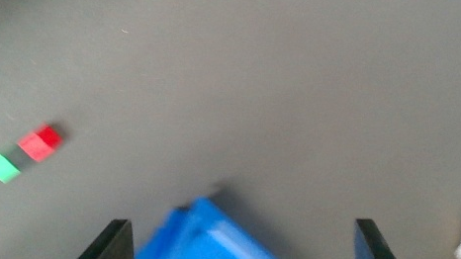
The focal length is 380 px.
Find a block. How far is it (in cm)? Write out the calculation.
Position in the image: (39, 143)
Opposite edges: (31, 133), (52, 154)
Span in pixels = √((52 − 31)² + (154 − 133)²) = 30 px
Physical span ≈ 4.6 cm
Depth = focal length × physical span / span in pixels = 380 × 4.6 / 30 = 58.3 cm
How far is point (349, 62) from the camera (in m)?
0.60
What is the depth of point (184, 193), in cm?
65.8
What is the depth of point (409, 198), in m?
0.69
